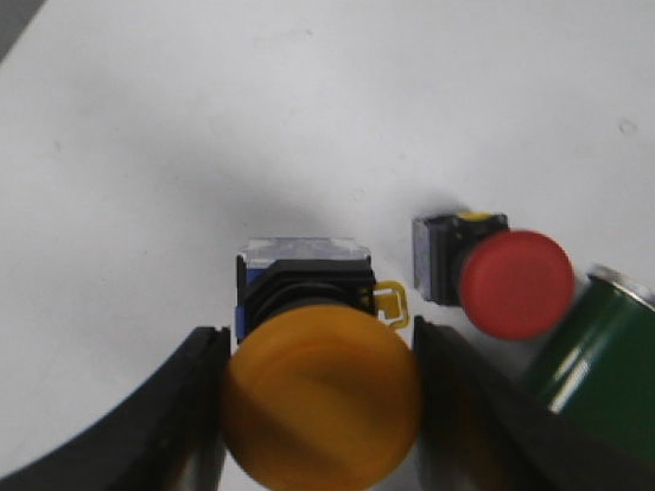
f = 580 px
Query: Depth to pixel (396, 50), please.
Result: Approximately 25.0 cm.
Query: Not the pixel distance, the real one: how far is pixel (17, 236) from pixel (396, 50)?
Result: Around 17.7 cm.
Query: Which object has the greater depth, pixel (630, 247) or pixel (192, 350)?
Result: My answer is pixel (630, 247).
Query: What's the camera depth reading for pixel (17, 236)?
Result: Roughly 23.9 cm from the viewpoint.
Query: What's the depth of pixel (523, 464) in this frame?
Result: Depth: 7.3 cm.
